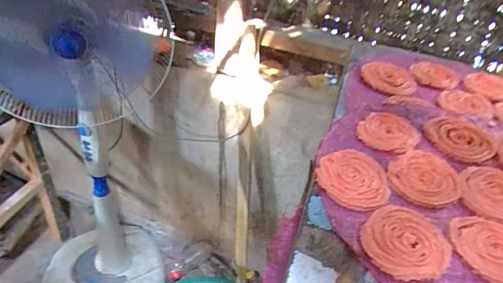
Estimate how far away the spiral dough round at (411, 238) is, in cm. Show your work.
Opposite edges: (361, 245), (451, 245)
True span ≈ 9.0 cm
Span in pixels = 451 - 361 = 90 px
Focal length ≈ 410 px
Depth = focal length * true span / span in pixels = 410 * 9.0 / 90 = 41.0 cm
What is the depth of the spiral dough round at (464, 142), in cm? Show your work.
Opposite edges: (428, 120), (492, 157)
True span ≈ 9.6 cm
Span in pixels = sqrt((492 - 428)^2 + (157 - 120)^2) = 74 px
Depth = focal length * true span / span in pixels = 410 * 9.6 / 74 = 53.2 cm
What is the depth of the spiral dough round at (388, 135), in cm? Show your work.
Opposite edges: (356, 126), (420, 137)
True span ≈ 8.6 cm
Span in pixels = sqrt((420 - 356)^2 + (137 - 126)^2) = 65 px
Depth = focal length * true span / span in pixels = 410 * 8.6 / 65 = 54.2 cm
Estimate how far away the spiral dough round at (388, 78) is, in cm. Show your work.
Opposite edges: (360, 71), (416, 85)
True span ≈ 9.2 cm
Span in pixels = sqrt((416 - 360)^2 + (85 - 71)^2) = 58 px
Depth = focal length * true span / span in pixels = 410 * 9.2 / 58 = 65.0 cm
